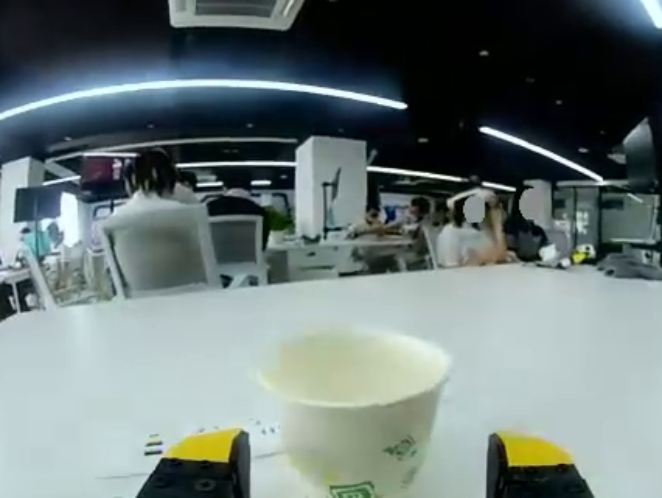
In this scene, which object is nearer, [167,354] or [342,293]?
[167,354]

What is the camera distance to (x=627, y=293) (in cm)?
55.2

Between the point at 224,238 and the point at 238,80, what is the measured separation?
2.116 m

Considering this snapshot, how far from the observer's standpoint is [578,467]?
119 millimetres

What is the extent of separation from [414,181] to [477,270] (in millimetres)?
4577

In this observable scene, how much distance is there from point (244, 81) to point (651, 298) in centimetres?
366.1

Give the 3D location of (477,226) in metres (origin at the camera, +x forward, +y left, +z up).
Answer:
(1.595, -0.758, 0.131)

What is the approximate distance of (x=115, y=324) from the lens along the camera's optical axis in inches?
18.54

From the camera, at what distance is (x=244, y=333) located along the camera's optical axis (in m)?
0.430

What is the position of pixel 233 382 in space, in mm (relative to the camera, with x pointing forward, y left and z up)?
(283, 95, -121)

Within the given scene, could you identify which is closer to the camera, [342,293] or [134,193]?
[342,293]

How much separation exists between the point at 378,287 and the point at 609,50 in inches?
131.20

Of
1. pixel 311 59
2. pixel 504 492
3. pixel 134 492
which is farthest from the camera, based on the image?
pixel 311 59

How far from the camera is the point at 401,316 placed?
48.7 centimetres

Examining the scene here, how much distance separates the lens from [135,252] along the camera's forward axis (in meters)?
1.088

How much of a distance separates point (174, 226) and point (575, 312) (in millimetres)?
1217

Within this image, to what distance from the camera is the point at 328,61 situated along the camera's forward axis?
3.113 metres

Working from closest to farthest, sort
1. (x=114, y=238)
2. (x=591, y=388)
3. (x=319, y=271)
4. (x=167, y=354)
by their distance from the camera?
1. (x=591, y=388)
2. (x=167, y=354)
3. (x=114, y=238)
4. (x=319, y=271)

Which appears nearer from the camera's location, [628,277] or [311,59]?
[628,277]

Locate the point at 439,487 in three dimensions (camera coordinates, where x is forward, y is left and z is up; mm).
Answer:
(135, -55, -127)

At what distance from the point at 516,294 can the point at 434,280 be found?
24.2cm

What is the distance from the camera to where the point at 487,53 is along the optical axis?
8.503 ft

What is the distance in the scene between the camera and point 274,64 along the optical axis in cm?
314.5
